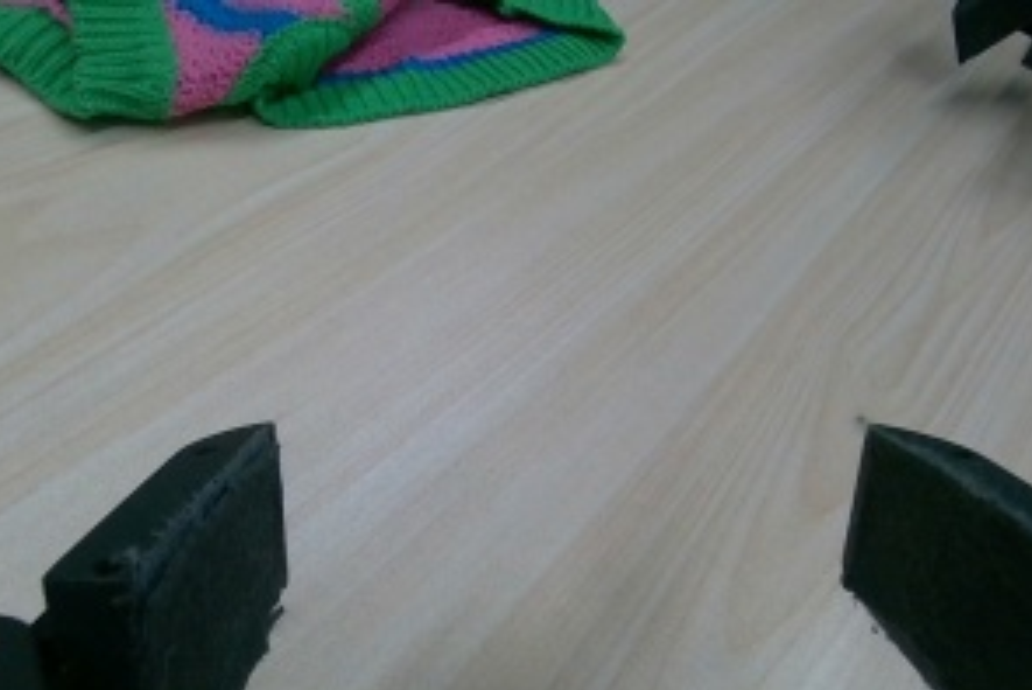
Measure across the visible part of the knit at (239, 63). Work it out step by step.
Real size ≈ 18.9 cm
Edge pixels: (1, 63), (599, 63)
Size in the image = 599 - 1 = 598 px
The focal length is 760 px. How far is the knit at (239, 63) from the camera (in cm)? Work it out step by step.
Depth = focal length · real size / size in the image = 760 · 18.9 / 598 = 24.0 cm
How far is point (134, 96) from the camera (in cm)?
20.0
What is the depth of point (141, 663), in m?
0.061
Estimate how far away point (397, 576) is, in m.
0.149
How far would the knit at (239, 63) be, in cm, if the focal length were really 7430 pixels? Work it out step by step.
Depth = focal length · real size / size in the image = 7430 · 18.9 / 598 = 234.8 cm
